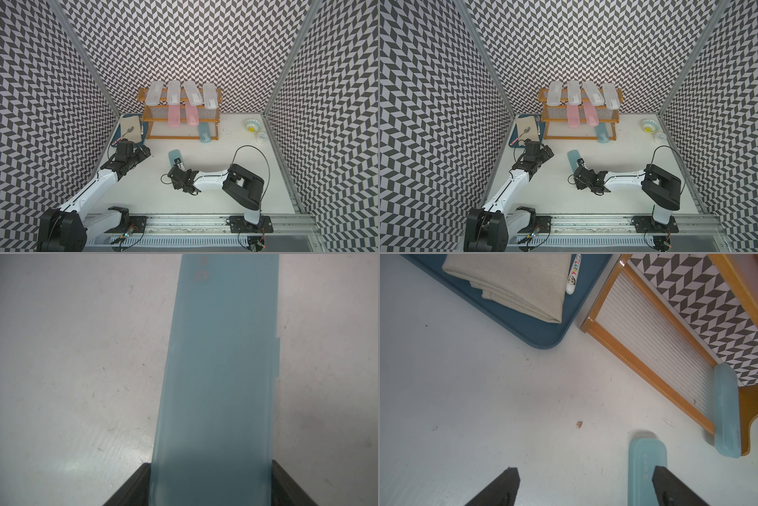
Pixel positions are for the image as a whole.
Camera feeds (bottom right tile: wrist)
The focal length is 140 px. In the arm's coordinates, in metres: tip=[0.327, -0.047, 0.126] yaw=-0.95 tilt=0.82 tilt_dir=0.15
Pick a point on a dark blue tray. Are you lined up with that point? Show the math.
Dark blue tray: at (516, 327)
Going straight down, the gripper lands at: (542, 448)
Gap right in the image ≈ -0.048 m
Gap up in the image ≈ 0.160 m
Image right, in the arm's axes = (cos(yaw), sin(yaw)) = (cos(-0.95), sin(-0.95)) = (0.582, -0.813)
Image up, in the arm's axes = (-sin(yaw), cos(yaw)) = (0.813, 0.582)
Move = gap right · image right + gap up · image up = -0.048 · (0.582, -0.813) + 0.160 · (0.813, 0.582) = (0.102, 0.132) m
New position = tip + move = (0.327, -0.047) + (0.102, 0.132) = (0.429, 0.085) m
Length of the move = √(0.102² + 0.132²) = 0.167 m
Lined up (within 0.02 m)? 0.167 ≥ 0.02, so no
